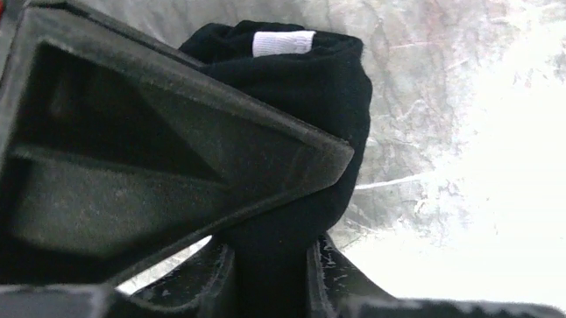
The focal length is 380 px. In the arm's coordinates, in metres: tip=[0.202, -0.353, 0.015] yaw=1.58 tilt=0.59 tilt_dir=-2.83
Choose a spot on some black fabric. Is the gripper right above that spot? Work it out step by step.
Black fabric: pixel (314, 84)
Where the gripper would land: (284, 217)
Error right in the picture ~ 0.016 m
Error up in the picture ~ 0.056 m
Picture right, in the arm's axes = (cos(yaw), sin(yaw)) = (cos(1.58), sin(1.58)) = (-0.009, 1.000)
Picture up, in the arm's axes = (-sin(yaw), cos(yaw)) = (-1.000, -0.009)
Move = error right * picture right + error up * picture up = 0.016 * (-0.009, 1.000) + 0.056 * (-1.000, -0.009) = (-0.056, 0.015) m
Target = tip + move = (0.202, -0.353) + (-0.056, 0.015) = (0.146, -0.338) m
Distance to move = sqrt((-0.056)**2 + 0.015**2) = 0.058 m
Lined up (within 0.02 m)? 0.058 >= 0.02, so no
